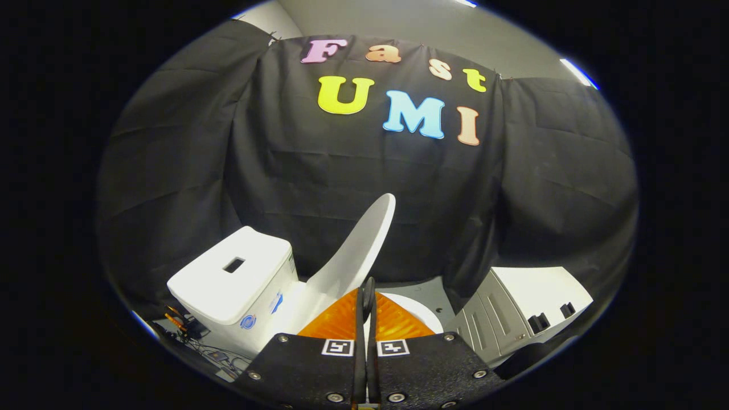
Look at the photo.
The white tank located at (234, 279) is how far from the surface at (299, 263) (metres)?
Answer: It's about 0.960 m.
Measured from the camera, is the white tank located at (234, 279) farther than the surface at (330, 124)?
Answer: No.
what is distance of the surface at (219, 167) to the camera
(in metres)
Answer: It's roughly 0.821 m from the lens.
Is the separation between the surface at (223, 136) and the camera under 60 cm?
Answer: No.
